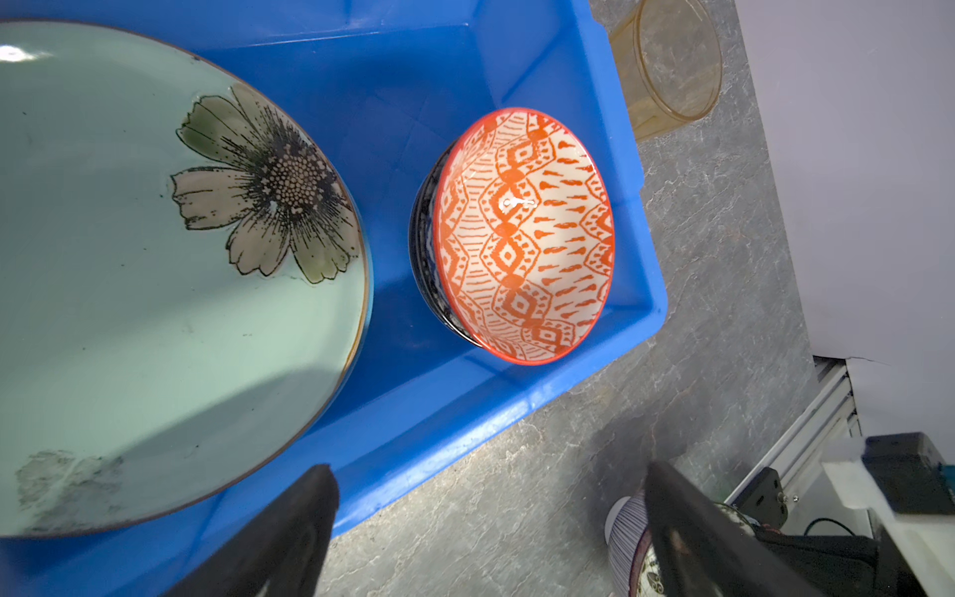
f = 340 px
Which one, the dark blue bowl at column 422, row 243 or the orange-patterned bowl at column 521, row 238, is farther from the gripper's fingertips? orange-patterned bowl
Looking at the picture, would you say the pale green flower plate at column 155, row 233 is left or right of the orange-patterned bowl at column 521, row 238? left
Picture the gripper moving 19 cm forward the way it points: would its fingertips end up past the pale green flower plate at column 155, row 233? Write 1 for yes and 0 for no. 1
